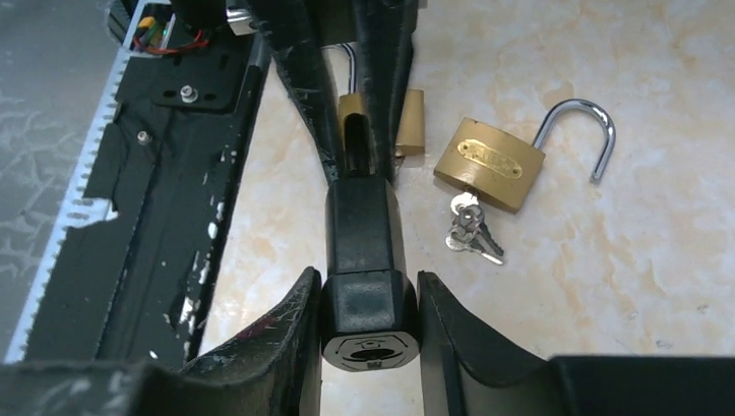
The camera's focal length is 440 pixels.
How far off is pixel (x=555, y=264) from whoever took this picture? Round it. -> Around 12 in.
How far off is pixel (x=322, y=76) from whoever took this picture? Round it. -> Around 5 in.
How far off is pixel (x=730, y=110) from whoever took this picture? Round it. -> Around 13 in.
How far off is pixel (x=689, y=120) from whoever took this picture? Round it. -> Around 13 in.
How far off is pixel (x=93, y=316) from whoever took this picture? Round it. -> Around 13 in.
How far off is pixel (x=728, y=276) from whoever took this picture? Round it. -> Around 11 in.
